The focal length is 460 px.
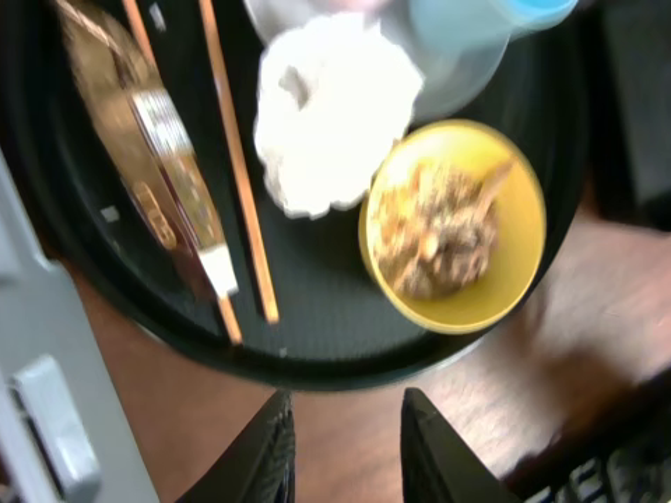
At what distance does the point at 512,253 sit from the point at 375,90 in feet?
0.447

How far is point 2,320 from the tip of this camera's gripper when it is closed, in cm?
14.5

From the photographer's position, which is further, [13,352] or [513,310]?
[513,310]

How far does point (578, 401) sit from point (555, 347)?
0.174ft

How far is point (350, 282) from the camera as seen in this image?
0.293 m

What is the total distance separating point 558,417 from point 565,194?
0.578 feet

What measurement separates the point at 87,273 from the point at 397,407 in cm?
20.9

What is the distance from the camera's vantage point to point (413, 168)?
0.291m

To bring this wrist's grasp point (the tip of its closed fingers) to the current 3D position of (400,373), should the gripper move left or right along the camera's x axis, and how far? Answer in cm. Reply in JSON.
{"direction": "right", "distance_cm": 3.9}

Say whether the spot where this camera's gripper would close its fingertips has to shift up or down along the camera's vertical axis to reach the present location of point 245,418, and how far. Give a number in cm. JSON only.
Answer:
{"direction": "down", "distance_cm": 6.9}

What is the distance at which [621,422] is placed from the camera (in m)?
0.371

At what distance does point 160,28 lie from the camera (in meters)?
0.253

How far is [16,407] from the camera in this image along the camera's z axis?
0.521 ft

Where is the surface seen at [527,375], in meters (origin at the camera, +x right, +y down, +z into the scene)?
(0.148, 0.095, 0.343)

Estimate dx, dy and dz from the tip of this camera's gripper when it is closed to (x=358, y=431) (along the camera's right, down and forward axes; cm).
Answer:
(1.3, 8.6, 20.8)

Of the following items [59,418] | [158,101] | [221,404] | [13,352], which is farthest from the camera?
[221,404]

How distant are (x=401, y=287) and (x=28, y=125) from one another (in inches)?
8.62

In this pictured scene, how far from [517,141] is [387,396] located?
0.205m

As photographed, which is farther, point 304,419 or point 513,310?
point 513,310

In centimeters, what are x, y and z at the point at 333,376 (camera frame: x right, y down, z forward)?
(-0.1, 7.7, 28.1)

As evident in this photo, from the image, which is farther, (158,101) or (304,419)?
(304,419)

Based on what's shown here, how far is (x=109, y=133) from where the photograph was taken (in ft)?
0.746

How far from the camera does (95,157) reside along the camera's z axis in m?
0.245

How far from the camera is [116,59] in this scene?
0.758ft

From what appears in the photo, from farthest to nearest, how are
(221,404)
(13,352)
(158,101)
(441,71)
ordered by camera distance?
1. (441,71)
2. (221,404)
3. (158,101)
4. (13,352)

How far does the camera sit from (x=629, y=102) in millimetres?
359

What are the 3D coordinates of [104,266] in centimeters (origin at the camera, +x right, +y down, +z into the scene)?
(-12.1, 0.8, 24.1)
